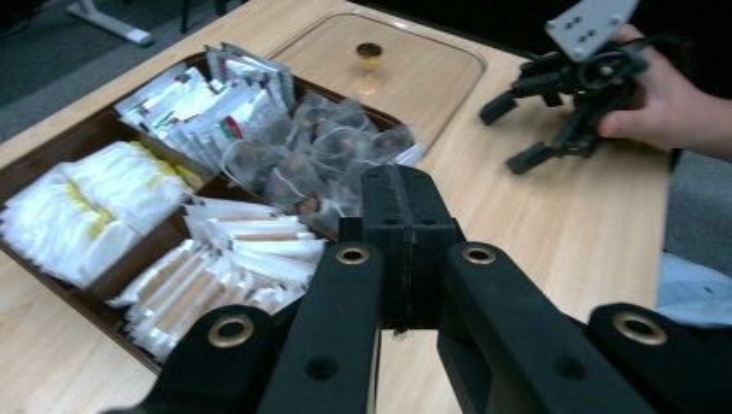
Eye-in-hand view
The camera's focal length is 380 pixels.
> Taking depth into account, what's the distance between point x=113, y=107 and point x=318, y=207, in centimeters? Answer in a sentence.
The segment joining point x=113, y=107 and point x=318, y=207 has a length of 21.4 centimeters.
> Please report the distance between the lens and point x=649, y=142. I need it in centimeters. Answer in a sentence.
In this image, the depth of point x=649, y=142 is roughly 34.7 centimeters.
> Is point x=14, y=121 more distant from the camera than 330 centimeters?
no
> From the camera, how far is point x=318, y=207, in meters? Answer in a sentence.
Relative to the camera, point x=318, y=207 sits at a depth of 0.274 meters.
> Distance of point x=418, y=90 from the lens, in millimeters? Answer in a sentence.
From the viewpoint of this photo, point x=418, y=90 is 455 millimeters away.
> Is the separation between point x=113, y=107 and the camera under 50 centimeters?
yes
